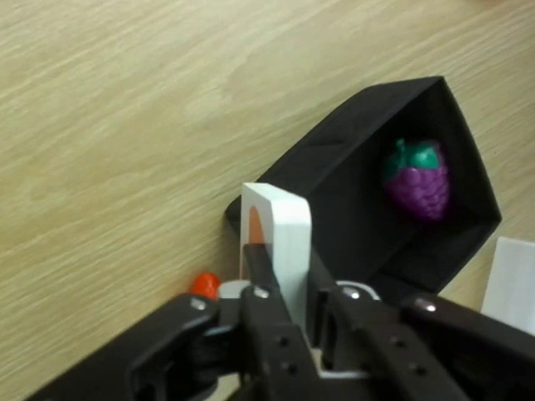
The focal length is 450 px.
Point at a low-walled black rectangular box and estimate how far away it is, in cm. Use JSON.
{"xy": [393, 251], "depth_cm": 39.3}
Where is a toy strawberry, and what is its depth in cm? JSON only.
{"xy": [414, 166], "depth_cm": 32.6}
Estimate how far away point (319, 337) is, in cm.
13.9
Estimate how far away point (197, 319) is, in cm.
11.3
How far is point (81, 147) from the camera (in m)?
0.281
